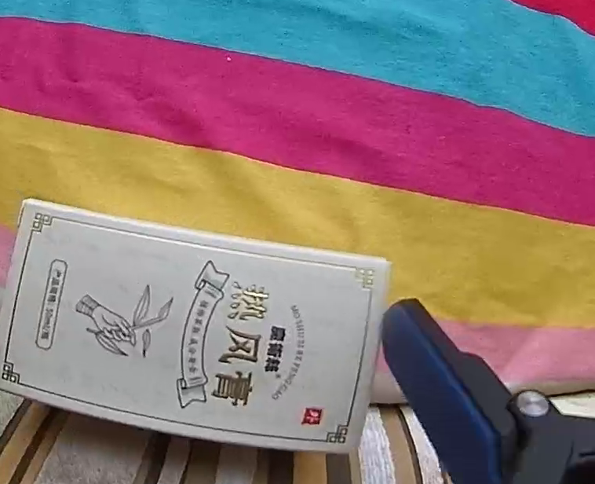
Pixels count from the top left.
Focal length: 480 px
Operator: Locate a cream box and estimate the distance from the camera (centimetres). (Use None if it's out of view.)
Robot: (191, 328), 11.1 cm
